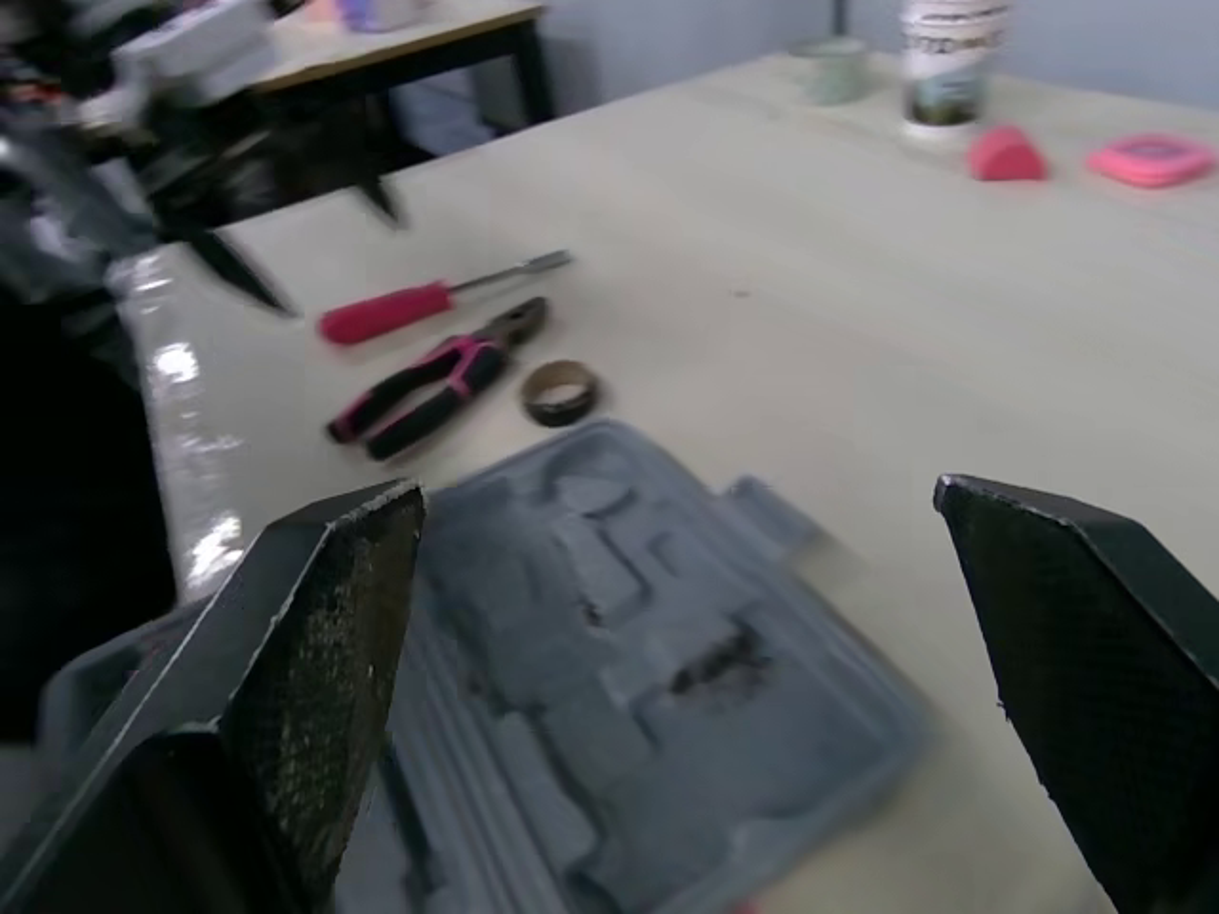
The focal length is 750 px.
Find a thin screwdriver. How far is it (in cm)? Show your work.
Location: (349, 324)
Edge pixels: (321, 334), (569, 252)
Size in the image = √((569 − 321)² + (334 − 252)²) = 261 px
Physical size ≈ 17.0 cm
Distance from the camera = focal length × physical size ÷ size in the image = 750 × 17.0 ÷ 261 = 48.9 cm
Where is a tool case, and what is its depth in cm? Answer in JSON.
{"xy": [637, 718], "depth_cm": 24.2}
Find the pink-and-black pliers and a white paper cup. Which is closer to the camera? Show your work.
Pink-and-black pliers: pixel (467, 362), depth ≈ 41.4 cm
White paper cup: pixel (955, 39), depth ≈ 51.9 cm
Compare the depths: 41.4 < 51.9
Closer: pink-and-black pliers
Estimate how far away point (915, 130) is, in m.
0.574
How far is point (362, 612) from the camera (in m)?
0.078
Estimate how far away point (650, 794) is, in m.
0.225
